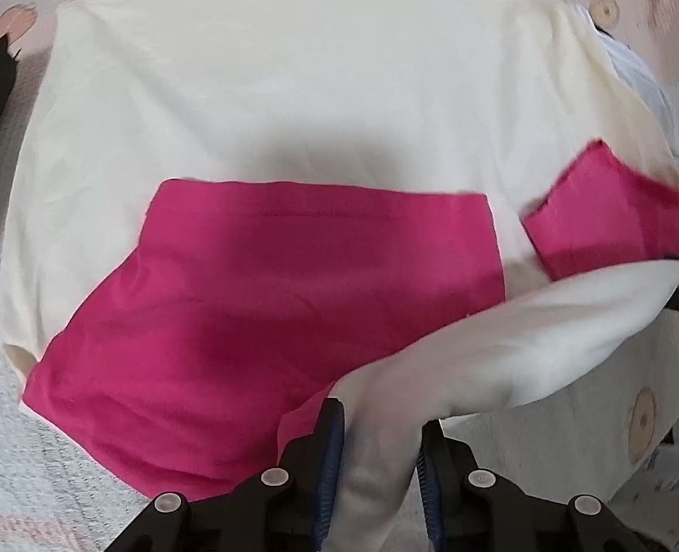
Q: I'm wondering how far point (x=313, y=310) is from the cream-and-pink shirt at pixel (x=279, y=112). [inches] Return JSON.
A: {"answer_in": 4.5}
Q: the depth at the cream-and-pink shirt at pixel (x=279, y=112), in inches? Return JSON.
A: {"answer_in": 7.2}
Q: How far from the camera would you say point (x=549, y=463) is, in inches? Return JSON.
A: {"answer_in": 6.2}
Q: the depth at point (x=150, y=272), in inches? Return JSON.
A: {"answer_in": 5.5}
